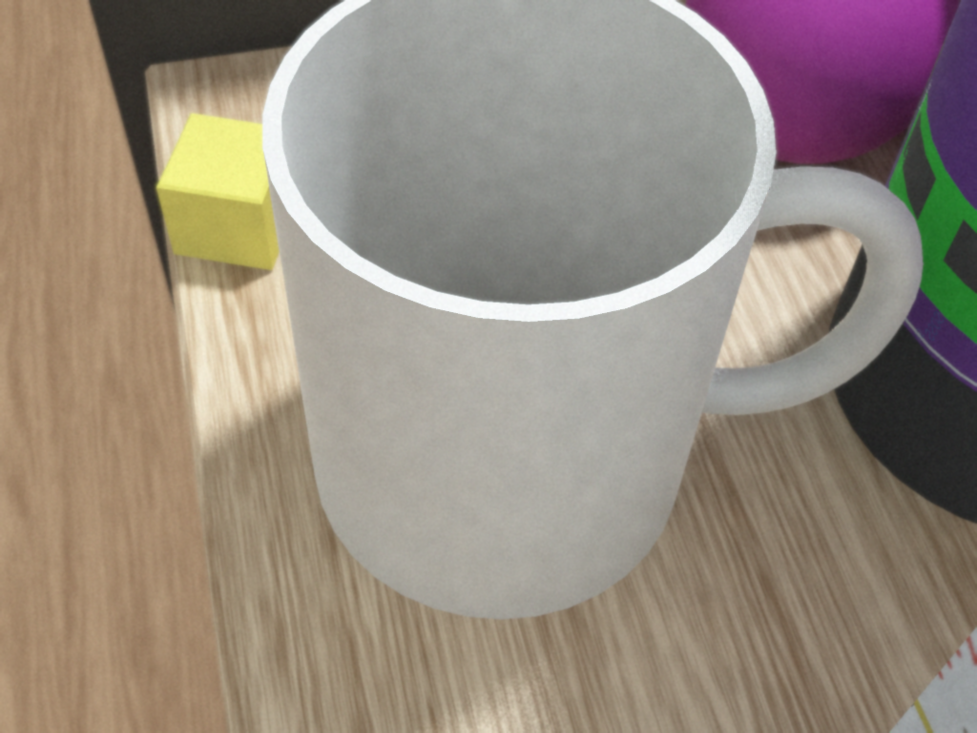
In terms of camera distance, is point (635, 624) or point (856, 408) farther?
point (856, 408)

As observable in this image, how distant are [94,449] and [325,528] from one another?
0.89 metres

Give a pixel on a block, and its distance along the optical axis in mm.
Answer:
(219, 194), 296 mm

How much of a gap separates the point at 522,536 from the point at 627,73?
8.9 cm

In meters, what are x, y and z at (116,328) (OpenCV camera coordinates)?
(-0.346, -0.035, 1.183)

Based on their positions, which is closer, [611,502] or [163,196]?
[611,502]

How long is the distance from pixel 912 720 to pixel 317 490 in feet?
0.63

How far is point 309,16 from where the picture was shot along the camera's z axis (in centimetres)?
35.7

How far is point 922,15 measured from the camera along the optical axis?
294mm

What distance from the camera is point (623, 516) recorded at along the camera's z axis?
0.24m

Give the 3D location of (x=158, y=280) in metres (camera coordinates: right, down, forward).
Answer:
(-0.316, -0.083, 1.218)

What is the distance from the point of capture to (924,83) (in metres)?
0.30

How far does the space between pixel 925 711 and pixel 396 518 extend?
0.486 feet

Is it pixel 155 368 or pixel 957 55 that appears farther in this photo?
pixel 155 368

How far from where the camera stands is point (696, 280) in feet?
0.62

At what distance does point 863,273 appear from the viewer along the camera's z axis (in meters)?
0.28

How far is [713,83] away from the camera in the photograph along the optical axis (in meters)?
0.22

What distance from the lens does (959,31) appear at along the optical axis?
228mm
